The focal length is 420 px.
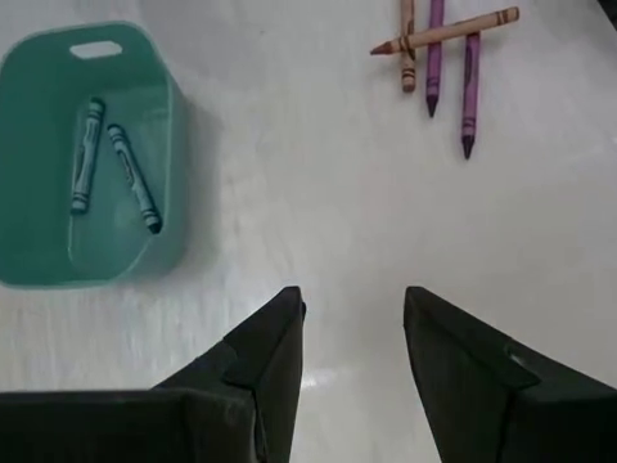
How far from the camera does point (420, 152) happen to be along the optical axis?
0.264 m

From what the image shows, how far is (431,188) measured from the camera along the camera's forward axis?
0.845 feet

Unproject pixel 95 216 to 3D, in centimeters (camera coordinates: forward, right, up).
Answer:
(29.0, -14.8, 1.0)

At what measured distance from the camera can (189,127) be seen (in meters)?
0.298

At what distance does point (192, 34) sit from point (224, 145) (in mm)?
97

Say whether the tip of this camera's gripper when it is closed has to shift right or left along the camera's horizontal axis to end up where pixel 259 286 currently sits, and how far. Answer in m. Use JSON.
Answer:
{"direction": "left", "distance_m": 0.043}

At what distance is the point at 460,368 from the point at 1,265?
0.849ft

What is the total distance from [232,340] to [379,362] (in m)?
0.184

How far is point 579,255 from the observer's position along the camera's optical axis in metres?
0.234

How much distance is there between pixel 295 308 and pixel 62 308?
260mm

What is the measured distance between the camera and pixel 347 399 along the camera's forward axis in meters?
0.241

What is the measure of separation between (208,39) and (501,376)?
0.316 meters

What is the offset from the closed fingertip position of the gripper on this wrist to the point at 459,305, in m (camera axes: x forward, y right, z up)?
(0.131, 0.076, -0.023)

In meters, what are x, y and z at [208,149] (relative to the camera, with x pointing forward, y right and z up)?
(0.292, -0.069, 0.057)

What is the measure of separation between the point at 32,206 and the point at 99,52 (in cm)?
10.9

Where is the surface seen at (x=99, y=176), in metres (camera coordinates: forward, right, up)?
(0.296, -0.148, 0.039)

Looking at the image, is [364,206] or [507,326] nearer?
[507,326]

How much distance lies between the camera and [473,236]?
0.811 ft

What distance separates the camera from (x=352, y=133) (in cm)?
27.5

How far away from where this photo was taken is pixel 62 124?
0.967 ft

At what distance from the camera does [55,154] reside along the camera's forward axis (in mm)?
290

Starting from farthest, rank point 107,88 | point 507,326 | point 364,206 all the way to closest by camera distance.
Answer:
point 107,88 > point 364,206 > point 507,326

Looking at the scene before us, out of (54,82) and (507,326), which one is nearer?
(507,326)

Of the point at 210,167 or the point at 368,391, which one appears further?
the point at 210,167

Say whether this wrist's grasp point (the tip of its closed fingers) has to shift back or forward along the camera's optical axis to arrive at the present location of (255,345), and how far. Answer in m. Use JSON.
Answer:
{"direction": "back", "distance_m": 0.036}

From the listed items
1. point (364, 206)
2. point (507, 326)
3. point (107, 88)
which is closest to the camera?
point (507, 326)

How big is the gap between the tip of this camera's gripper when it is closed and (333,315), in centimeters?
14.6
